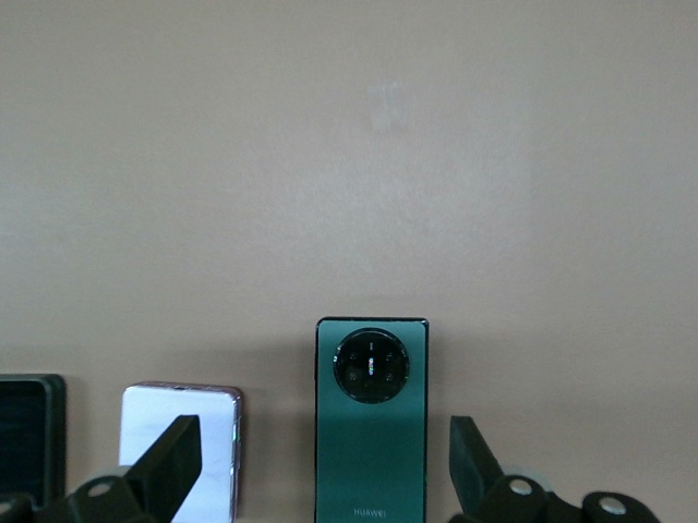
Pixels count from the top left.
If the gripper moved a little to the right in this view, would it get closer to the pale lilac-white phone at pixel (x=151, y=403)?

no

If the pale lilac-white phone at pixel (x=151, y=403) is towed to the left on screen, is it being pulled toward the small black phone at pixel (x=33, y=398)?

yes

In the camera's view, which way would the small black phone at pixel (x=33, y=398) need to slide to line up with the dark green phone at pixel (x=369, y=359): left or right?

right

